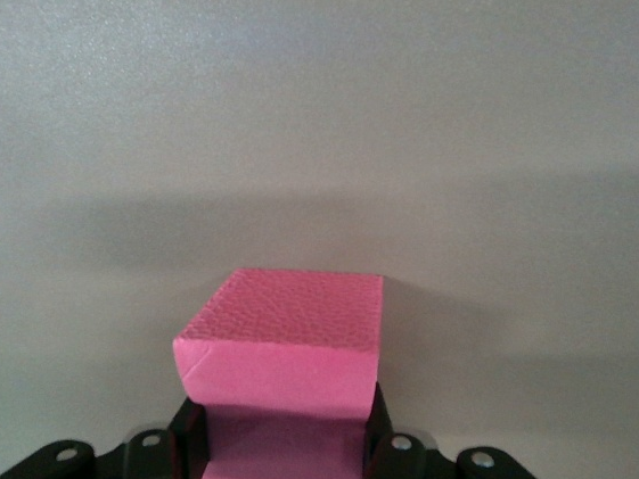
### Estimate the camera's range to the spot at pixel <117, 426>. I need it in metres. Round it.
Its depth is about 0.21 metres.

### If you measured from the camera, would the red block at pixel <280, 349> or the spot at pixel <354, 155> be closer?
The nearer one is the red block at pixel <280, 349>.

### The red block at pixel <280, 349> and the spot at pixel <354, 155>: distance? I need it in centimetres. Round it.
It's about 8 centimetres.

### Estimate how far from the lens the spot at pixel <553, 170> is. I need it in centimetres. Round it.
Roughly 15 centimetres from the viewpoint.

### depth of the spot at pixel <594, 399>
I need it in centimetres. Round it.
Close to 17 centimetres.

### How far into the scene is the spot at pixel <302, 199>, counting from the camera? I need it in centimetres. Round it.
Depth: 17 centimetres.

